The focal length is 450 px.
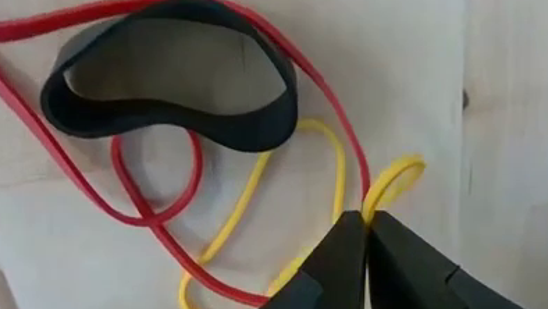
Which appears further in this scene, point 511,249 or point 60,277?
point 511,249

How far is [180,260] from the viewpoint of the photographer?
0.425 feet

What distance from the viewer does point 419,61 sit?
0.405ft

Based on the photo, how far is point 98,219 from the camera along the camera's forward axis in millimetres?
124

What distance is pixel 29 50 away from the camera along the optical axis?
0.352 ft

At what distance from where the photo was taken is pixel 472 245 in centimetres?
15.0

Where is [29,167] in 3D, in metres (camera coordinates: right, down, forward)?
(-0.059, 0.003, 0.117)

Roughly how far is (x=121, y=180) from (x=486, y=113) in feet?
0.349

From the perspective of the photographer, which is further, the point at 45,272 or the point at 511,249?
the point at 511,249

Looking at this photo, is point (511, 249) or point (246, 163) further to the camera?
point (511, 249)

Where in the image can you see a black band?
[170,110]

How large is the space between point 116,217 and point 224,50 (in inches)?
2.04

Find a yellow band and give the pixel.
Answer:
(397, 177)

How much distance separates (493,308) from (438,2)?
8.8 cm

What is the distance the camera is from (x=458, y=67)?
0.126 m

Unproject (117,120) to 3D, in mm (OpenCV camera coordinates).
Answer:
(-33, -7, 101)

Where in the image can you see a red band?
(143, 202)

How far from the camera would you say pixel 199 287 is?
0.136 m

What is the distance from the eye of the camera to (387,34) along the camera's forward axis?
0.119 m

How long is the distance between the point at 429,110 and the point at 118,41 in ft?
0.278
